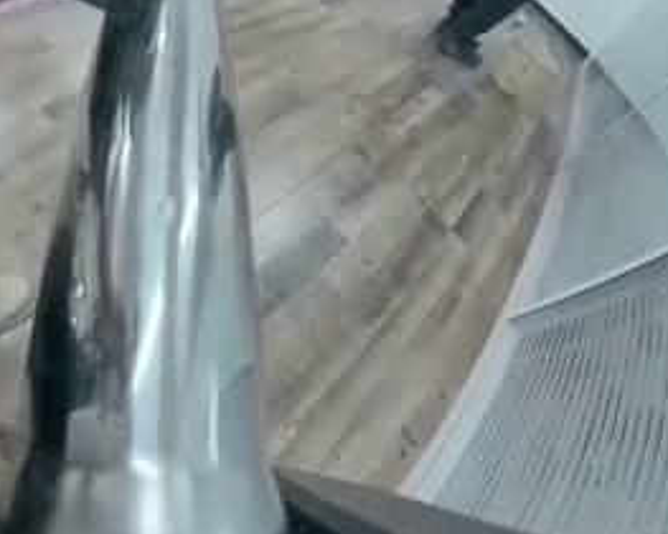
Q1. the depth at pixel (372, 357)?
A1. 931 millimetres

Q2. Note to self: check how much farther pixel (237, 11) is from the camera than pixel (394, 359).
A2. 300 millimetres

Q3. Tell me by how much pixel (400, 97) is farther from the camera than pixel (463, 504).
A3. 725 millimetres

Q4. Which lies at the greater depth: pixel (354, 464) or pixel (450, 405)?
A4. Pixel (450, 405)

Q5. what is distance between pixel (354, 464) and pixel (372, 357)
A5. 244 millimetres

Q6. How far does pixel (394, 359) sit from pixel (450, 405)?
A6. 202 millimetres

